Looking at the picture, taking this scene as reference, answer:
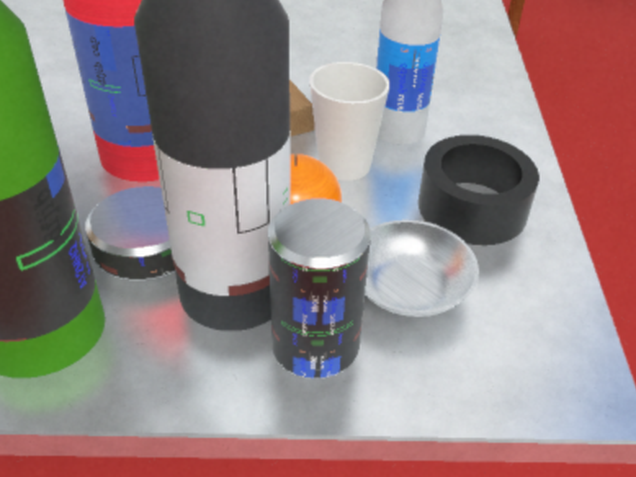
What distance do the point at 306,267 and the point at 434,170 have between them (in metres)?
0.235

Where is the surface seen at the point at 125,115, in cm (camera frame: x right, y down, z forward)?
(-16.4, -10.7, 62.6)

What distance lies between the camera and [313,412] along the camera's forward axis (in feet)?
1.613

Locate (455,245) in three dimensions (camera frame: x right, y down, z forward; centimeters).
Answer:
(11.8, 0.6, 58.6)

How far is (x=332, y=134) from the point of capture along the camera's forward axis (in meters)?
0.645

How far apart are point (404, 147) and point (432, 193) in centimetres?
12.6

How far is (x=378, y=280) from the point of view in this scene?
581 mm

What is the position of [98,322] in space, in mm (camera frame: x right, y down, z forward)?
(-158, 61, 534)

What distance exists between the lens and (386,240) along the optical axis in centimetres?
59.9

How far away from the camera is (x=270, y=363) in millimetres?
523

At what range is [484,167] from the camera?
671 millimetres

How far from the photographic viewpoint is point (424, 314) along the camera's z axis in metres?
0.526

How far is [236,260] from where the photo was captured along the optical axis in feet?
1.621

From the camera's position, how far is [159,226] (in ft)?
1.898
